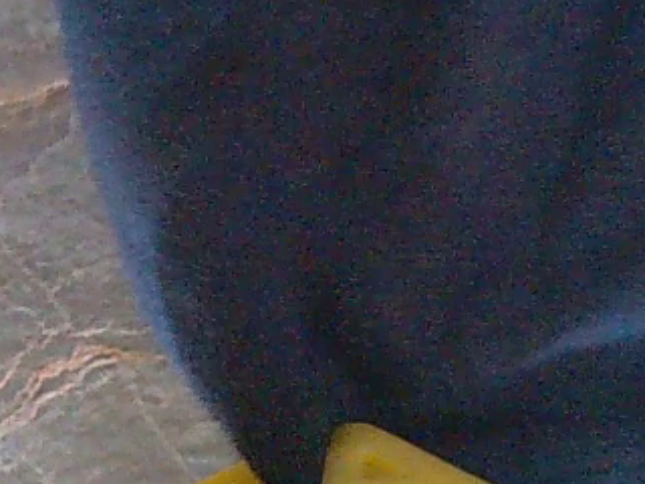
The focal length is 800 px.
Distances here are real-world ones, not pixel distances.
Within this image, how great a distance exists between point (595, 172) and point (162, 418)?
60mm

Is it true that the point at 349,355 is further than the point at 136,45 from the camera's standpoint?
Yes

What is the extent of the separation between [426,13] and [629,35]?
2.4 centimetres

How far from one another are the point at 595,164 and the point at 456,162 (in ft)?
0.06

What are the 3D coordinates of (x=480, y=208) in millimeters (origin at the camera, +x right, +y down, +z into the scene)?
(18, -4, 93)

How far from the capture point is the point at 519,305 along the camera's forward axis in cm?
10.0

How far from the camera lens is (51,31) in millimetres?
75

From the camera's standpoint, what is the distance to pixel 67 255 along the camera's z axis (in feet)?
0.28

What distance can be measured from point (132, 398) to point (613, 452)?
67 millimetres

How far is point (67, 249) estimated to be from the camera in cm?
8.7

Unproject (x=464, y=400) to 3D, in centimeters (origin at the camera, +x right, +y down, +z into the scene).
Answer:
(1.8, 2.0, 10.4)

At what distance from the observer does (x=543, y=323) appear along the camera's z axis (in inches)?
3.99

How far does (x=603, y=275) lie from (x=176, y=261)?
0.05m

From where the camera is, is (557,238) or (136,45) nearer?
(136,45)

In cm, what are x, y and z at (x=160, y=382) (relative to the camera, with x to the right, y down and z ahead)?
(-2.0, 1.7, 9.7)

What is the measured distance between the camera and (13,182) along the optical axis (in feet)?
0.27

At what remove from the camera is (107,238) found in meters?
0.09

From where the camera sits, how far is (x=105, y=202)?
0.09 meters

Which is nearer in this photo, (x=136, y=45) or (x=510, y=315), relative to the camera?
(x=136, y=45)

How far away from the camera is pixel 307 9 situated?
79 millimetres
